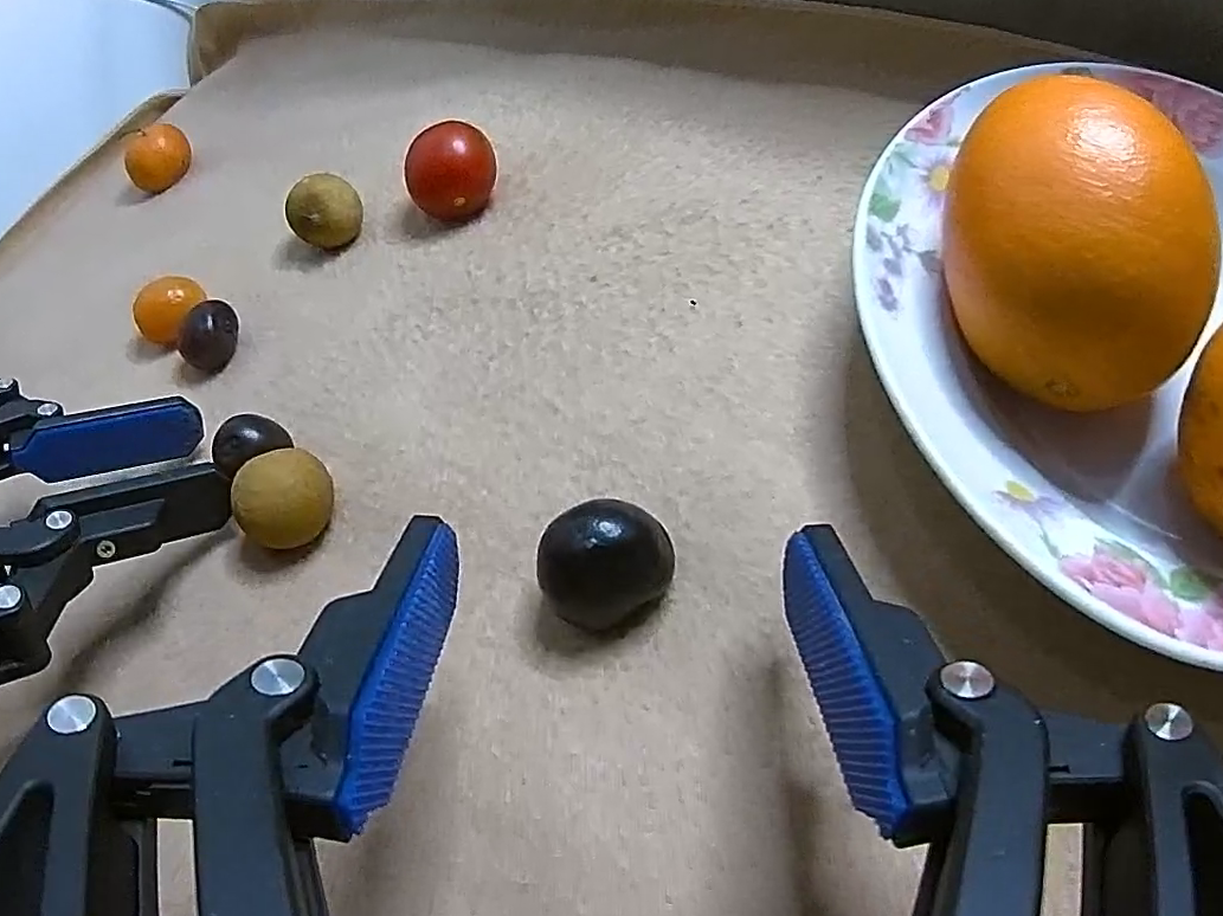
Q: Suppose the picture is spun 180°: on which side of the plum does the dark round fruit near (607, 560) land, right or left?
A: left
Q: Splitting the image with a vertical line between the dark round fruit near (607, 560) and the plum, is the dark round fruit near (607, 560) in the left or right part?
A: right
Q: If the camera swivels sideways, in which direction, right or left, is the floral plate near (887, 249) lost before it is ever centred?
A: left
